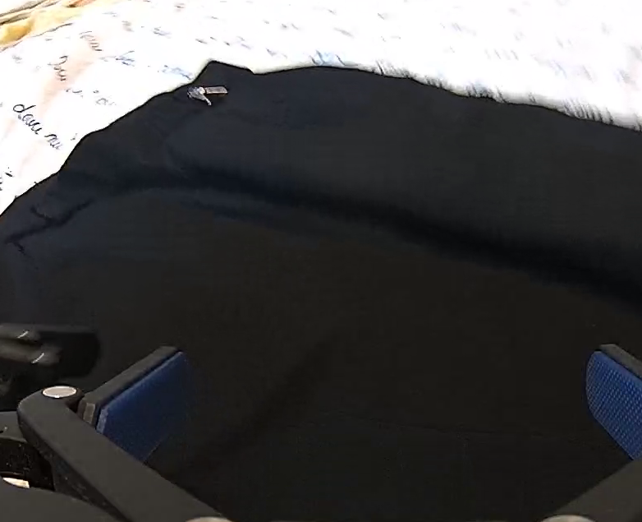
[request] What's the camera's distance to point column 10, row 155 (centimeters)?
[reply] It's 44.3 centimeters away.
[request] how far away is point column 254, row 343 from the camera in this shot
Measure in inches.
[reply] It's roughly 10.3 inches from the lens.
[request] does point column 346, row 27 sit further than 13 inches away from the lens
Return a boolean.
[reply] True
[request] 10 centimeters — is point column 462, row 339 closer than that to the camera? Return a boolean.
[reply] False
